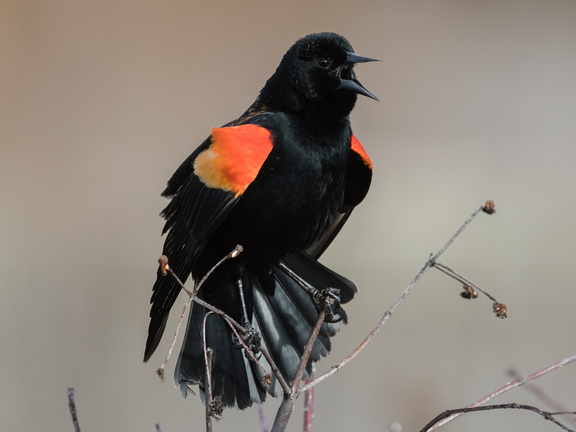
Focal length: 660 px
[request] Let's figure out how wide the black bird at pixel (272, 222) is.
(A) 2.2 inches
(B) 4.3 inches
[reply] B
